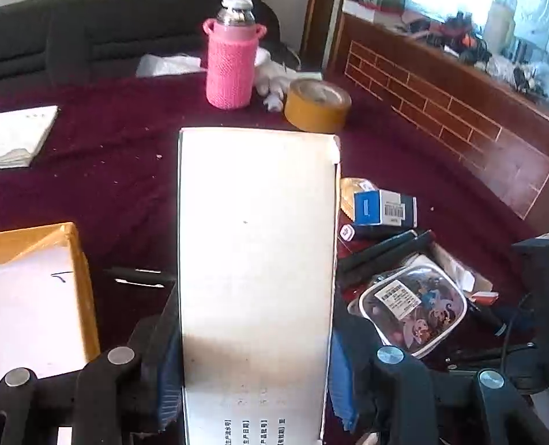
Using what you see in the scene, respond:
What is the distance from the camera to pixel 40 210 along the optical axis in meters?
0.329

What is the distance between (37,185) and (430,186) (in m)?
0.532

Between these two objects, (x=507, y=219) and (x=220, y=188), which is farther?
(x=507, y=219)

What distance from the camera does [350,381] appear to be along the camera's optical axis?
0.075m

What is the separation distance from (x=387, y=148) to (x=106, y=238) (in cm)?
44.1

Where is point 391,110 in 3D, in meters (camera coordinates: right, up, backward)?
(0.238, 0.221, -0.661)

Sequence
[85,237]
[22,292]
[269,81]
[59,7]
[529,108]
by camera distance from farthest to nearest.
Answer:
[59,7] > [529,108] > [269,81] > [85,237] > [22,292]

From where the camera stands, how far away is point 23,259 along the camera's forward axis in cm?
26.9

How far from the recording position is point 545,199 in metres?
0.816

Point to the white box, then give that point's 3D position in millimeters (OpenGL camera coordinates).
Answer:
(256, 288), at (-5, -18, -93)

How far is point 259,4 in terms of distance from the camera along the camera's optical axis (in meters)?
1.388

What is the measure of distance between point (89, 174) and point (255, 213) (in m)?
0.370

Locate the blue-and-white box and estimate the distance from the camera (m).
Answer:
(384, 209), 0.342 m

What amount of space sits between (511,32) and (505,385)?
4.204 feet

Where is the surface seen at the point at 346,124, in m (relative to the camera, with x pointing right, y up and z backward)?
(0.127, 0.168, -0.587)

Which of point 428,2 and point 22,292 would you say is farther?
point 428,2

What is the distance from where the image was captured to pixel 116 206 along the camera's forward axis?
35.6 centimetres

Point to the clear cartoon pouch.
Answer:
(415,310)

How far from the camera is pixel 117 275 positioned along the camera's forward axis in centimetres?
29.2

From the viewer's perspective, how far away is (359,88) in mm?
725
